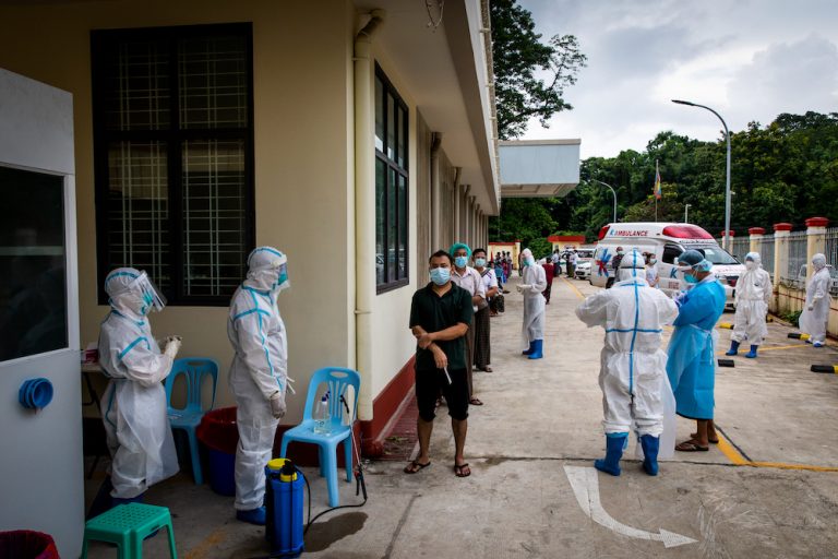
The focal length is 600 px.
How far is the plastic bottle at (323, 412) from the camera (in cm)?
473.8
